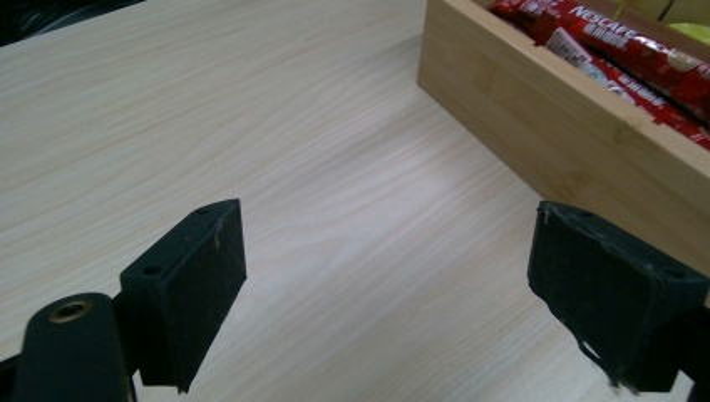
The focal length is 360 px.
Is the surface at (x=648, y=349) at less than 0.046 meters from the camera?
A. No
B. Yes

A

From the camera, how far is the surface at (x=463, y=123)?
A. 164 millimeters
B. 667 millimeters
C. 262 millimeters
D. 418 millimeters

C

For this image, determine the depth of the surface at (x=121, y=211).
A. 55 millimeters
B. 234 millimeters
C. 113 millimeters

B

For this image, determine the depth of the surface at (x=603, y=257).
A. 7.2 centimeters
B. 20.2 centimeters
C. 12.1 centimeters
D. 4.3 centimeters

A

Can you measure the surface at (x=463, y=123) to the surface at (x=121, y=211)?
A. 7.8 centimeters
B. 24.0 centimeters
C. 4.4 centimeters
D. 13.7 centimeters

B

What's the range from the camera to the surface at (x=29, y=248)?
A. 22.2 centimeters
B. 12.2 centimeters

A

